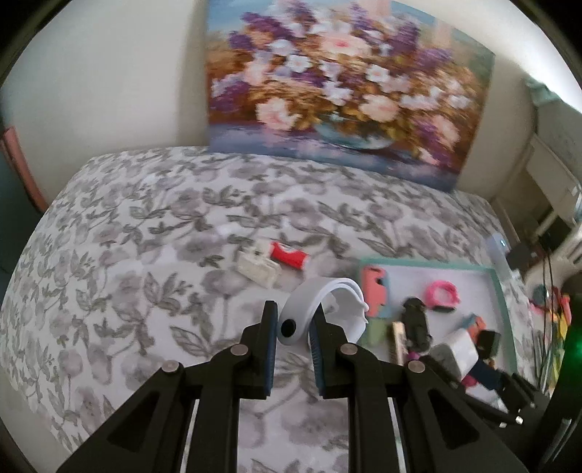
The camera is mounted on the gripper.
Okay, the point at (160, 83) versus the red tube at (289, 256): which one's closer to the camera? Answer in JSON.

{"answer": "red tube at (289, 256)"}

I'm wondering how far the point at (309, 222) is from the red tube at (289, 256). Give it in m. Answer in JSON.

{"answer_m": 0.081}

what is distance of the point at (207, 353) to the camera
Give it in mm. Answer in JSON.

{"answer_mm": 230}

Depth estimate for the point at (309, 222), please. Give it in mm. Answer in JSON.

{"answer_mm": 348}

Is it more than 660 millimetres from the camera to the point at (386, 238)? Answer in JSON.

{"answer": false}

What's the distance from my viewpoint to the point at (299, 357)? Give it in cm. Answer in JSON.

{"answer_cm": 23.7}

